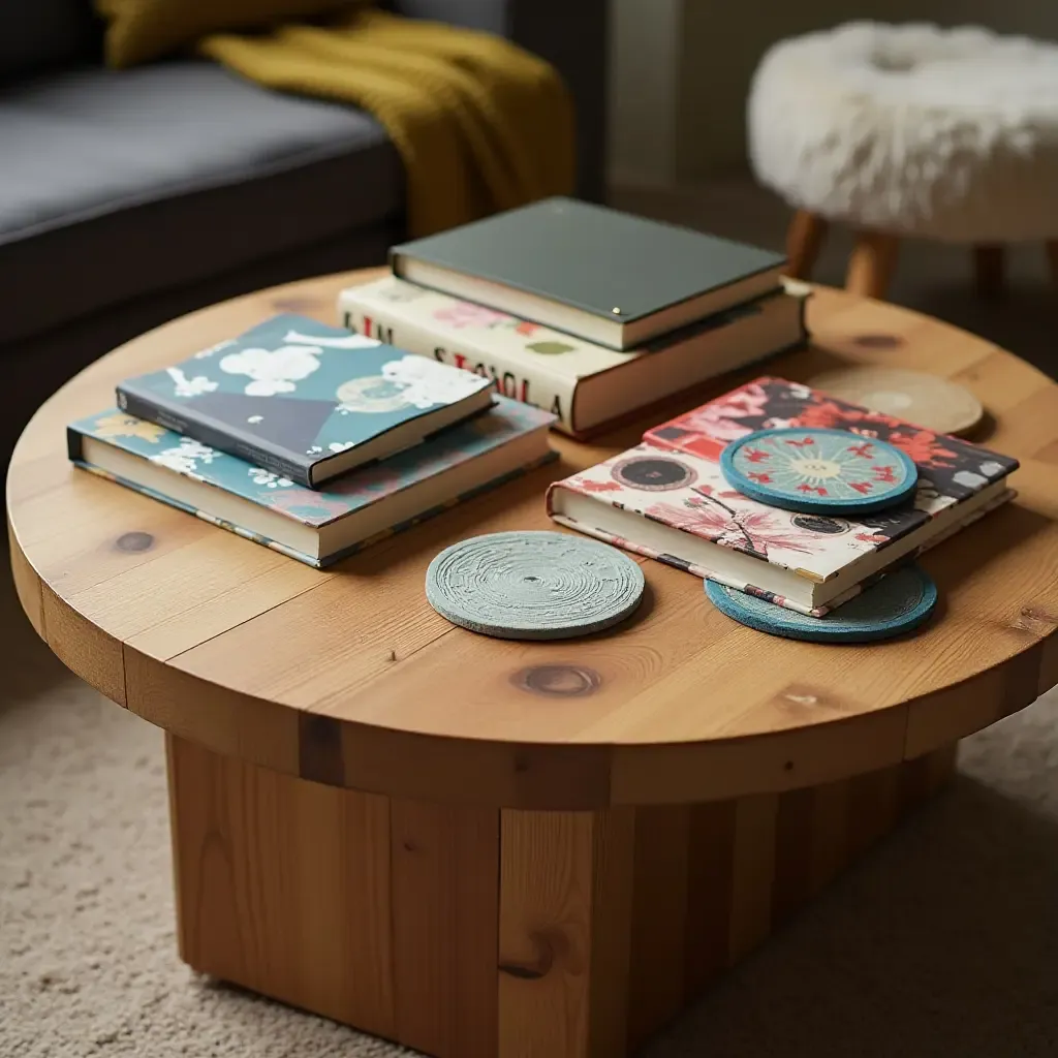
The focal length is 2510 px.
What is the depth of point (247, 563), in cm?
122.1
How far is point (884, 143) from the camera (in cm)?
205.9
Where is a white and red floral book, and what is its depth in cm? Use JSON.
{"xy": [763, 536], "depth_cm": 119.9}
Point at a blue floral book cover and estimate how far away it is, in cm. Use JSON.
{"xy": [342, 490], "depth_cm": 124.7}
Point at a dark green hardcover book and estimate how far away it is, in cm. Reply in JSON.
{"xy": [589, 271], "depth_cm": 144.1}
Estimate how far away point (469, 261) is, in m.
1.449
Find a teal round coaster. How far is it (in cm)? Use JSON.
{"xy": [843, 621], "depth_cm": 116.8}
